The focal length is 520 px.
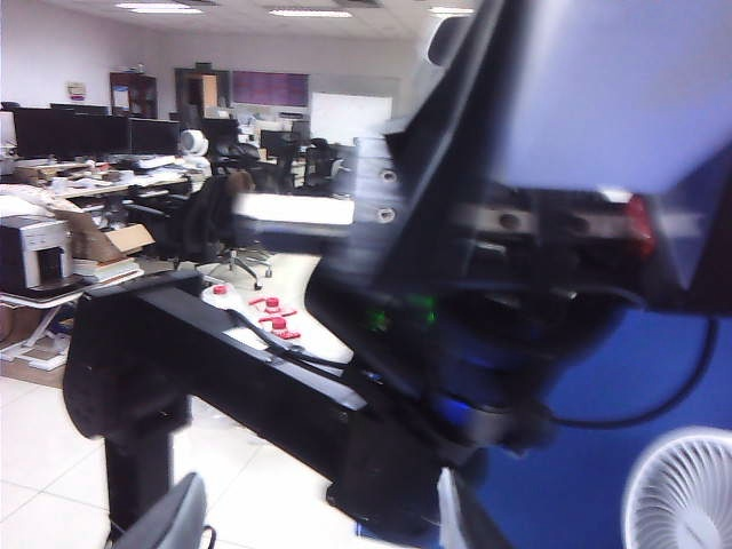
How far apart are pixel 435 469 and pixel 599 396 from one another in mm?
409

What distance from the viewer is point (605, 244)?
137 millimetres

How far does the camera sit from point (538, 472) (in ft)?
1.998

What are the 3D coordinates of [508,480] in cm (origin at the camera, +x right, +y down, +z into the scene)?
(16.2, 24.9, 62.5)

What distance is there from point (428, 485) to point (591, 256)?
0.455 feet

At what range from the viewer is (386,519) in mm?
235

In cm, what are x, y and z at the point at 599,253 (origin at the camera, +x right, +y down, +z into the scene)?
(6.0, -0.5, 13.9)

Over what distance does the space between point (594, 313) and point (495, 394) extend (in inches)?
1.82

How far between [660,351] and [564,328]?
0.455m

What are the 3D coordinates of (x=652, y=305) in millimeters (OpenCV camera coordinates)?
(72, 9, 135)

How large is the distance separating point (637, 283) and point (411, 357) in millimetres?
75

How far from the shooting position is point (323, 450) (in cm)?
25.1

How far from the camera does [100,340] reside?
33.0 cm

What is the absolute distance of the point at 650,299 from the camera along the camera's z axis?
13.4 centimetres

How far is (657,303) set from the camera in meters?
0.135

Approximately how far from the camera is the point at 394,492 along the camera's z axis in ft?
0.765

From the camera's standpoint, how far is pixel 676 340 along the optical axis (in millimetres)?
540
